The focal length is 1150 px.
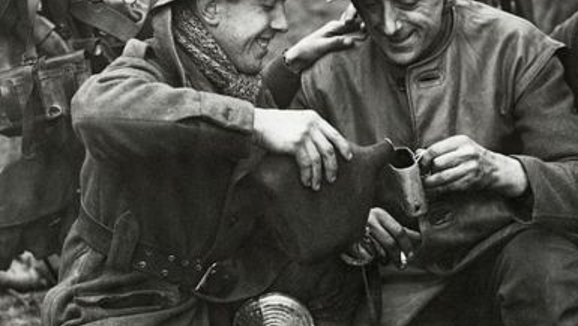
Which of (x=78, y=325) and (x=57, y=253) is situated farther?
(x=57, y=253)

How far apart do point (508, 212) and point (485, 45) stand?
68cm

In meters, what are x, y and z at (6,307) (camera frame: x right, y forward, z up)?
(-1.54, 6.39, -0.79)

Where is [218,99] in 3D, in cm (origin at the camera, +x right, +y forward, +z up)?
(-23, 385, 21)

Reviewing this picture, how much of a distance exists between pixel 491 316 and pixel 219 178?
1.26m

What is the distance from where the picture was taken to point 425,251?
4368 millimetres

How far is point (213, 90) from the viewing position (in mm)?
4330

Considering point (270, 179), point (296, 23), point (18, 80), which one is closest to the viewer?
point (270, 179)

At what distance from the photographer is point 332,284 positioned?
174 inches

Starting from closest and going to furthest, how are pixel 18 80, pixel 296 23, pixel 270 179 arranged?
pixel 270 179
pixel 18 80
pixel 296 23

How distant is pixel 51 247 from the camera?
5.68 m

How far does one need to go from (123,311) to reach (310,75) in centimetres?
119

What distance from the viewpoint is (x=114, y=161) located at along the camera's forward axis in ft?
13.1

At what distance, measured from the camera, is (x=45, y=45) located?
17.7 ft

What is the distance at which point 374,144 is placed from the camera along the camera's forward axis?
4141 mm

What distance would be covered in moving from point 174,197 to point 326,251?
58 cm

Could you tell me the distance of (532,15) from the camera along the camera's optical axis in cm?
637

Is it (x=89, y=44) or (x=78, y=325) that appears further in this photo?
(x=89, y=44)

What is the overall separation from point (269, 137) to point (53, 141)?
1.86 m

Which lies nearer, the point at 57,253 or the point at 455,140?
the point at 455,140

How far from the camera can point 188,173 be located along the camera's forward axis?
160 inches

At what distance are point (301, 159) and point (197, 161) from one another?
37cm

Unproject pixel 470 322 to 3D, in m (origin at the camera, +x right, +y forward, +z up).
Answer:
(0.73, 4.63, -0.64)
